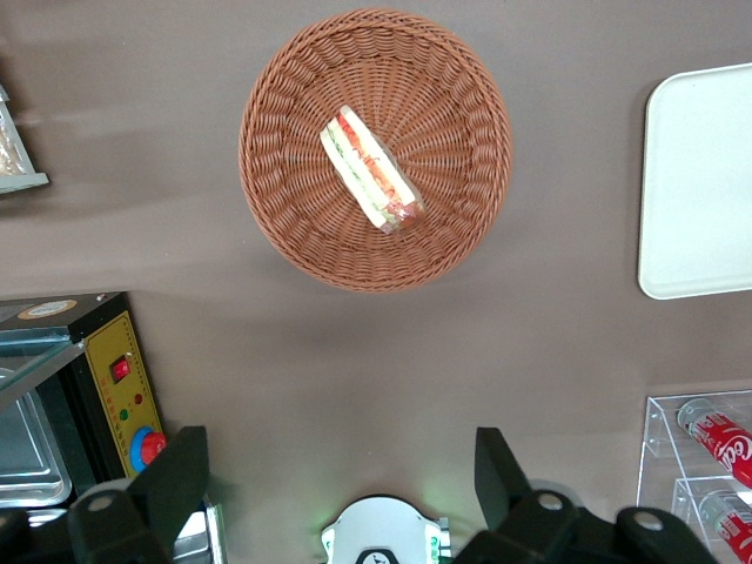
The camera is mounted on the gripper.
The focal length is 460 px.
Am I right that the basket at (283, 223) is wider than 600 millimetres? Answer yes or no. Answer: no
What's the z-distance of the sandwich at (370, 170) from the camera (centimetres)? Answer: 44.7 centimetres
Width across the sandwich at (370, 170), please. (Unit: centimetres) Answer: 5.1 centimetres
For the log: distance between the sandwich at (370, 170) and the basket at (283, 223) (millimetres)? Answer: 138 millimetres
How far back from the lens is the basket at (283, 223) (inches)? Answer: 20.9 inches
